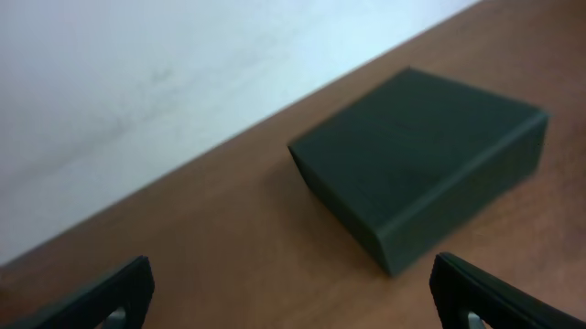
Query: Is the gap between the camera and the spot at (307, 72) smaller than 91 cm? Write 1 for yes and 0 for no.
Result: 1
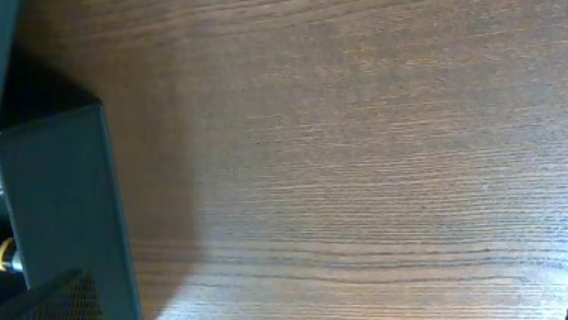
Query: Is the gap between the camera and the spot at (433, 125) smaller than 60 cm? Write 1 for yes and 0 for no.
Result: 1
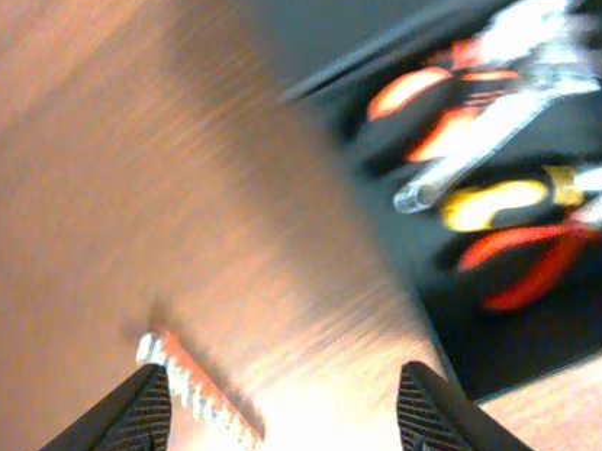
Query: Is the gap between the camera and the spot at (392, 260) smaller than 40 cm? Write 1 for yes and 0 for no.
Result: 1
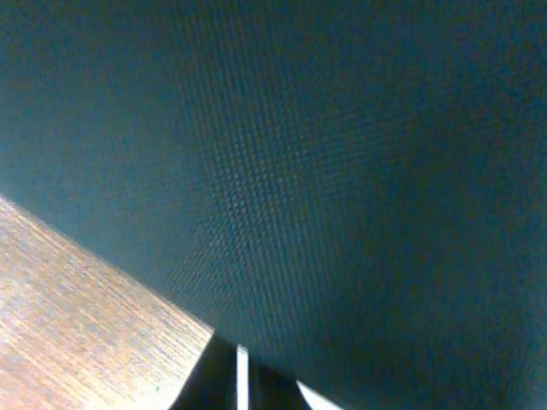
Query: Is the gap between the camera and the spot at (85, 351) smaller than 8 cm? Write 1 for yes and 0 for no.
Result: 0
